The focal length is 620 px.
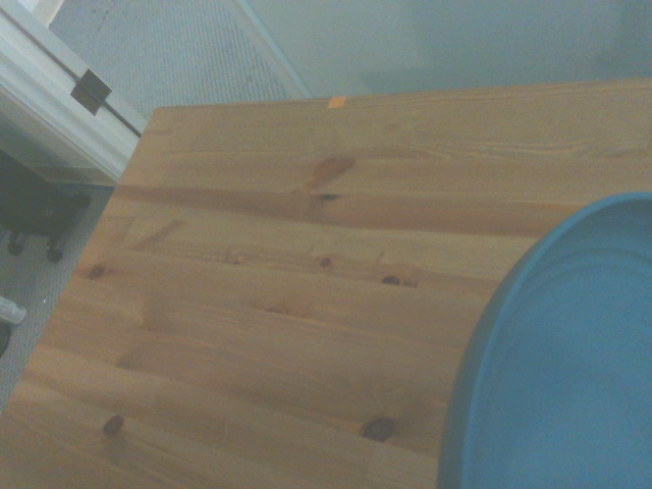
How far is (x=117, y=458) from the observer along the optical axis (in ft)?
2.090

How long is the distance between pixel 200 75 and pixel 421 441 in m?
2.071

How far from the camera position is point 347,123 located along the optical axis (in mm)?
708

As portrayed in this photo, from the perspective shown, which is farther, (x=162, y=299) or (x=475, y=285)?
(x=162, y=299)

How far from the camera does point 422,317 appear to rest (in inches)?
21.64

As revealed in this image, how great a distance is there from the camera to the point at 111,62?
105.80 inches

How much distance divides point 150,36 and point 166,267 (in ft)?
7.169

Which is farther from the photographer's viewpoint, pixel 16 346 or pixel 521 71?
pixel 16 346

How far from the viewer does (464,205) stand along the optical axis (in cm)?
58.4

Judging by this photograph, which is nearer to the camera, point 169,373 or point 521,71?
point 169,373

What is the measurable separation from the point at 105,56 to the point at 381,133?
241.3 cm

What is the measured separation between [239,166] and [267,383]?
28.8 cm

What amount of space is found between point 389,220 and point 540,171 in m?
0.147

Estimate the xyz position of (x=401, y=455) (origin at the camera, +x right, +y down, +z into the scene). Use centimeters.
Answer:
(6.0, 17.1, 50.1)

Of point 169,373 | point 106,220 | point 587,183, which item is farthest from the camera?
point 106,220

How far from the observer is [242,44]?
7.563 ft

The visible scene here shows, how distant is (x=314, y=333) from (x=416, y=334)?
0.342ft

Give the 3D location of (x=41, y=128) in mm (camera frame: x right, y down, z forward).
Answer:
(-906, -364, 1980)

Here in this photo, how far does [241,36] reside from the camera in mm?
2335

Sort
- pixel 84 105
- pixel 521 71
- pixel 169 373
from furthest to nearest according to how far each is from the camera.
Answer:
pixel 84 105, pixel 521 71, pixel 169 373

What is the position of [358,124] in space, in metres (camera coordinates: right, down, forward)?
(0.035, -0.134, 0.699)

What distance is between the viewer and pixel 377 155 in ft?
2.179

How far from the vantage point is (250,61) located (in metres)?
2.232
